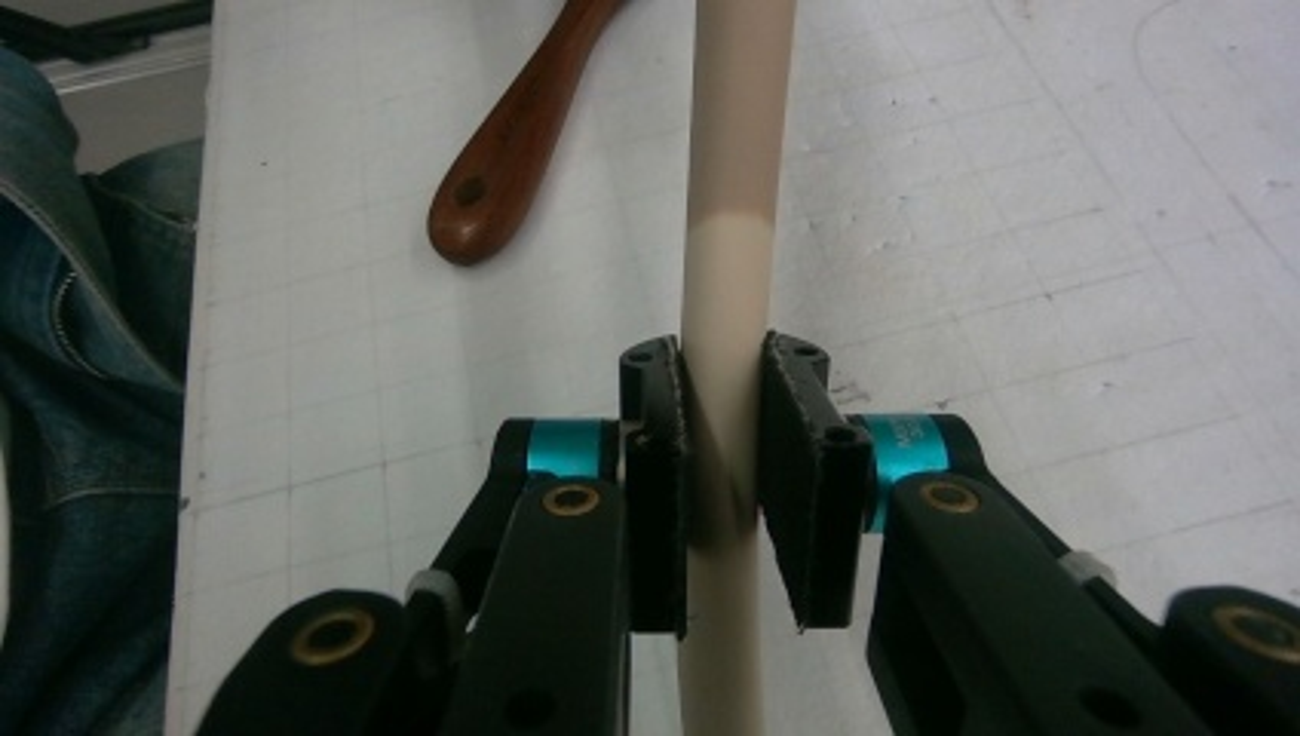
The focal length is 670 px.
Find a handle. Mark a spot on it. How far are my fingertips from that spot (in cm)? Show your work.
Where the fingertips would meet: at (702, 405), depth ~ 11.2 cm
Handle: at (479, 207), depth ~ 17.3 cm
Forward = object depth - fingertip depth = 17.3 - 11.2 = 6.1 cm
Right of the fingertips ~ -5.3 cm
Down from the fingertips ~ -4.8 cm
Distance = sqrt(forward**2 + right**2 + down**2) = sqrt(6.1**2 + (-5.3)**2 + (-4.8)**2) = 9.4 cm
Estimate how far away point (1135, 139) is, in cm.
17.8
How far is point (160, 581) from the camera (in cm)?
24.7
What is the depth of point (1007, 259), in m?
0.167
